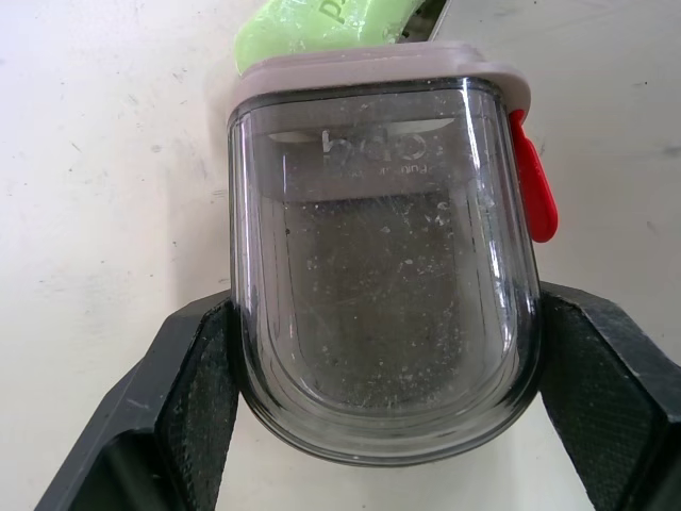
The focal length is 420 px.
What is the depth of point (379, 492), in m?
0.095
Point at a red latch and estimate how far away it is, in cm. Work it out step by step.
Pixel: (533, 180)
Edges: (521, 111), (547, 241)
Span in pixels = √((547 − 521)² + (241 − 111)²) = 133 px
Real span ≈ 3.2 cm
Distance from the camera = focal length × real span ÷ span in pixels = 420 × 3.2 ÷ 133 = 10.1 cm
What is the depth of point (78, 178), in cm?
13.9
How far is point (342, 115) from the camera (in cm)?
8.9
